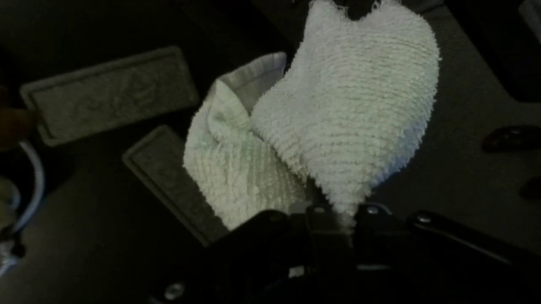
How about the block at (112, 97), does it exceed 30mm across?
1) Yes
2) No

1

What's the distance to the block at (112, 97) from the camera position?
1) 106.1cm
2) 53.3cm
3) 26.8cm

3

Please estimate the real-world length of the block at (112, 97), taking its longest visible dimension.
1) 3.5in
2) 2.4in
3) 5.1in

3

